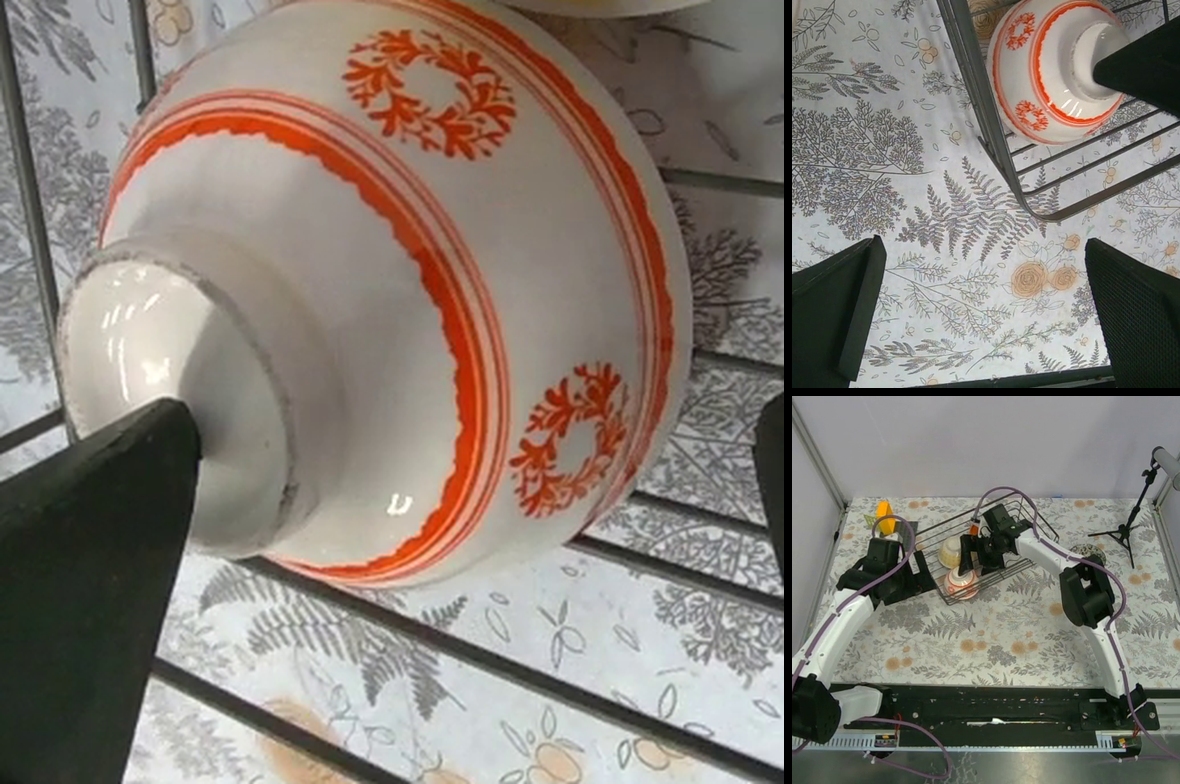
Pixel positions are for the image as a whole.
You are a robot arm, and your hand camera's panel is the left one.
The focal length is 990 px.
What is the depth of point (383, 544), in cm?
14.3
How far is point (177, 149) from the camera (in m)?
0.145
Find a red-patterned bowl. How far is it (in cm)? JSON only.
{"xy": [417, 276], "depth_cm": 13.1}
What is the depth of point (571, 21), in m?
0.181
